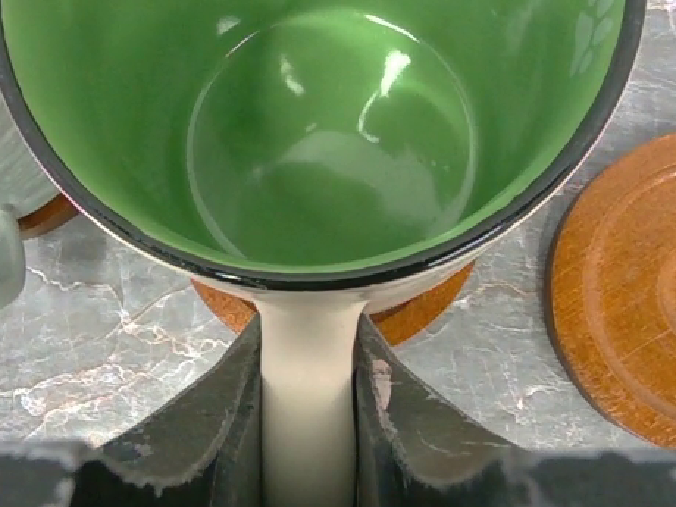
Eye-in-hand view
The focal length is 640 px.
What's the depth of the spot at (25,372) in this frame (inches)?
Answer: It's roughly 9.3 in from the lens.
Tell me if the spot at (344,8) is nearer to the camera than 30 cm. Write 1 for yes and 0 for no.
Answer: 1
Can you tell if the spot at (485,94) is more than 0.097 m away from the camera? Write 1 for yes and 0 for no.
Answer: 1
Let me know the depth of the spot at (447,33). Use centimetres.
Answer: 15.4 cm or so.
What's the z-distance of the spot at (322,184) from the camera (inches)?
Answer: 6.4 in, roughly.
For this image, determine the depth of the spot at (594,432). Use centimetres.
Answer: Depth: 21.7 cm.
